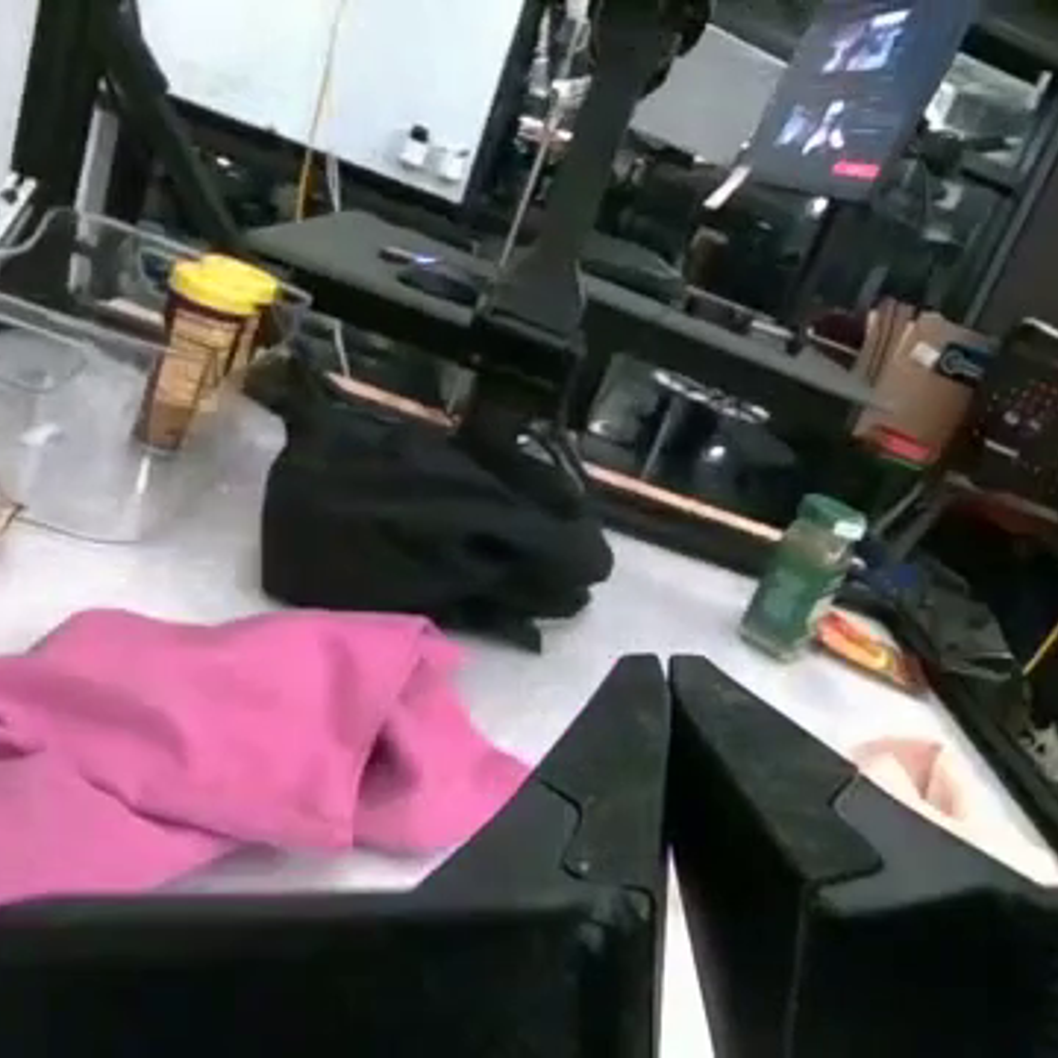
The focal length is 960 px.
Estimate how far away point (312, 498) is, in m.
0.479
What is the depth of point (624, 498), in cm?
81.6
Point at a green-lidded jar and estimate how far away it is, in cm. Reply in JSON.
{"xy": [806, 574], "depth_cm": 62.0}
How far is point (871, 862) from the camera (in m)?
0.061
